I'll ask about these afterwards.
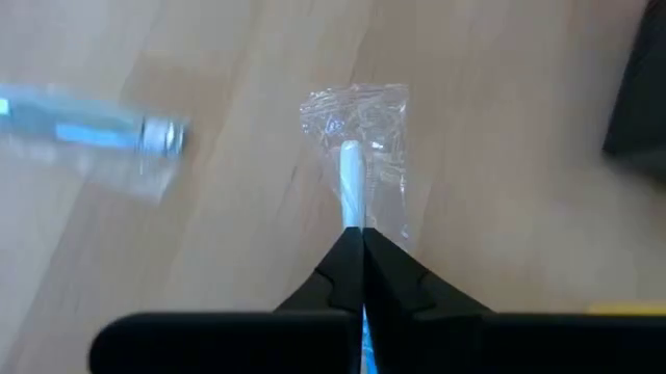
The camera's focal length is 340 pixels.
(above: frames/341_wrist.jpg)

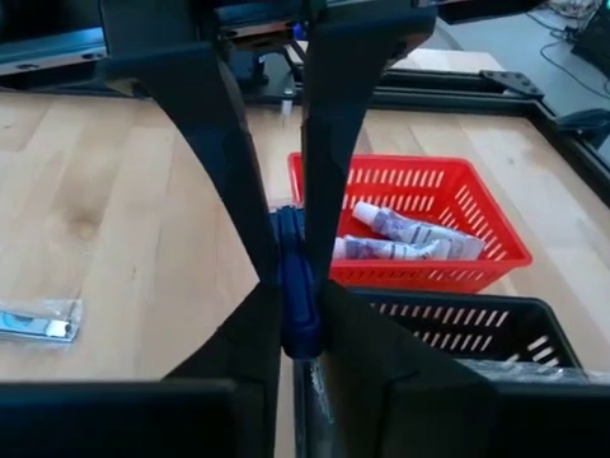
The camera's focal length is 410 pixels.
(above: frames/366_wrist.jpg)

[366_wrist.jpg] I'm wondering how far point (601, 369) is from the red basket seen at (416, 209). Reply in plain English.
170mm or so.
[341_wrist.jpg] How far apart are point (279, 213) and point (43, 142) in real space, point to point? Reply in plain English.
I get 101mm.
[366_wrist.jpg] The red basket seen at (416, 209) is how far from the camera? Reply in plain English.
Approximately 373mm.
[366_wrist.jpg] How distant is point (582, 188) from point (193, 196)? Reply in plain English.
I get 397mm.
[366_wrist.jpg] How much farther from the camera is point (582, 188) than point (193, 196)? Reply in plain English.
By about 96mm.
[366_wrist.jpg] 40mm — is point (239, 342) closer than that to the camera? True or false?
False
